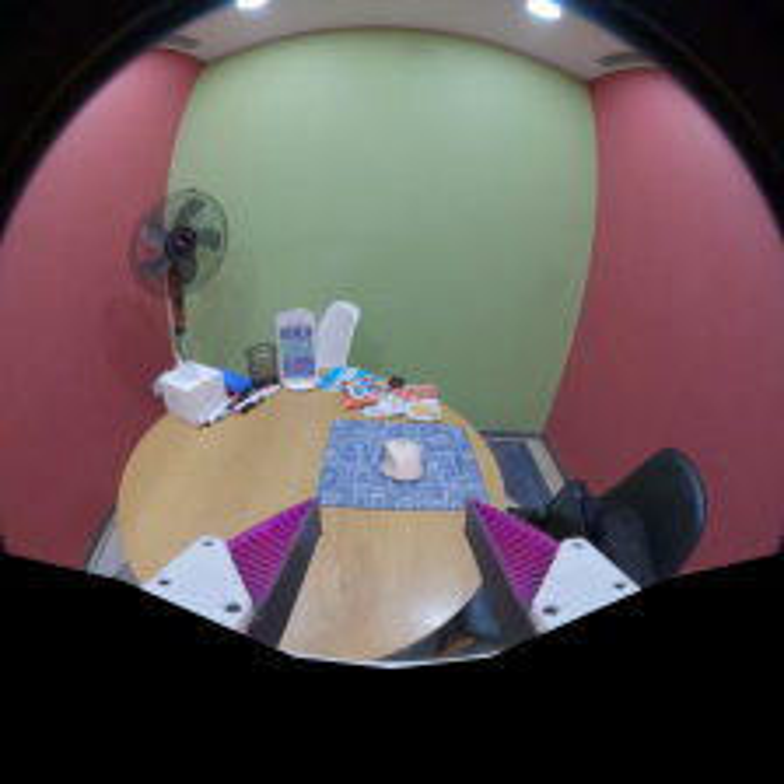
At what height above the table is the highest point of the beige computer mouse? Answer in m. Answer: 0.048m
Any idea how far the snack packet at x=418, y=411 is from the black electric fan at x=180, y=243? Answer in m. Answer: 1.045m
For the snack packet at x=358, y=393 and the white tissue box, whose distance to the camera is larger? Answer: the snack packet
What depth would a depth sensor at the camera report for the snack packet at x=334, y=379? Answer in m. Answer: 0.849m
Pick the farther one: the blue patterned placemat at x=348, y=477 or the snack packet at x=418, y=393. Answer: the snack packet
